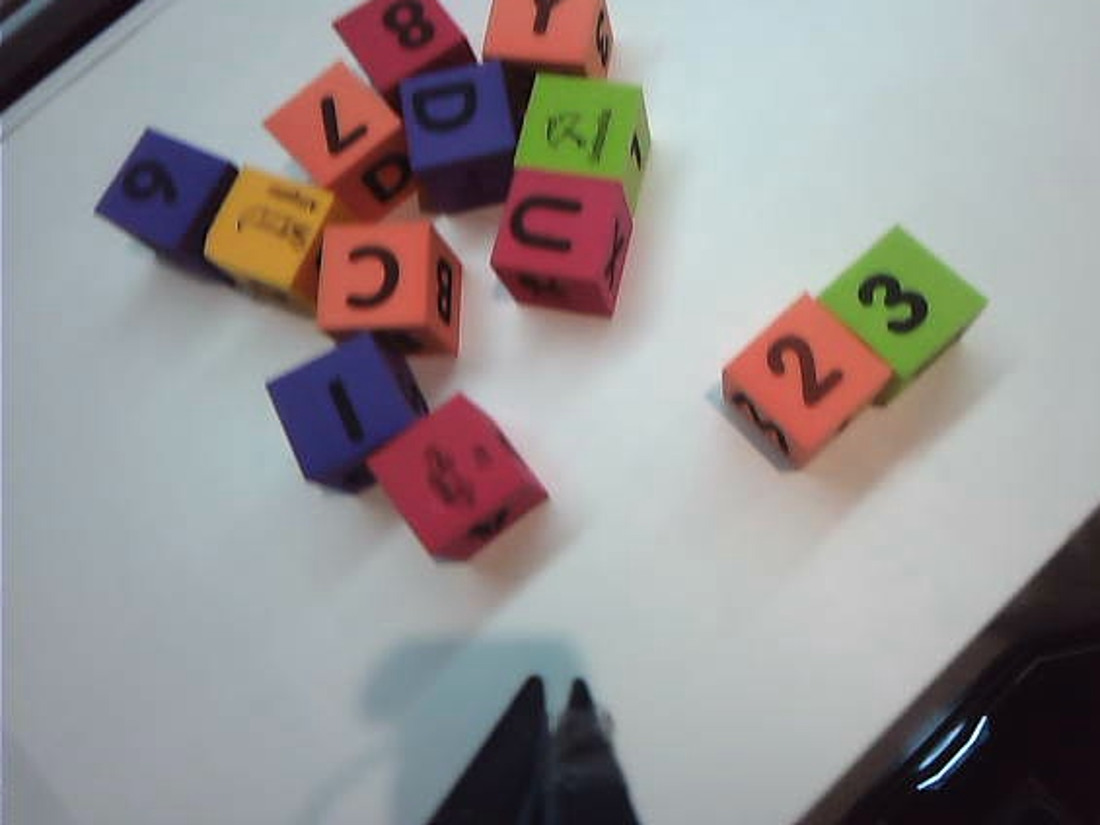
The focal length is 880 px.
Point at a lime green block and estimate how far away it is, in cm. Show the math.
Position in the image: (586, 125)
Opposite edges: (524, 119), (646, 151)
Apparent size = sqrt((646 - 524)^2 + (151 - 119)^2) = 126 px
Real size: about 6.0 cm
Distance from the camera = focal length * real size / apparent size = 880 * 6.0 / 126 = 41.9 cm
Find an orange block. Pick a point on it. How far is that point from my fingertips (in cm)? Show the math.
Where the fingertips would meet: pixel (553, 714), depth: about 9.5 cm
Orange block: pixel (806, 376), depth: about 36.3 cm
Ahead = object depth - fingertip depth = 36.3 - 9.5 = 26.8 cm
Right of the fingertips: about 7.8 cm
Down from the fingertips: about -3.1 cm
Straight-line distance = sqrt(ahead^2 + right^2 + down^2) = sqrt(26.8^2 + 7.8^2 + (-3.1)^2) = 28.1 cm
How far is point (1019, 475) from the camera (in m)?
0.392
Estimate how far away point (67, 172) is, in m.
0.490
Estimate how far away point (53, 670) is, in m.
0.413
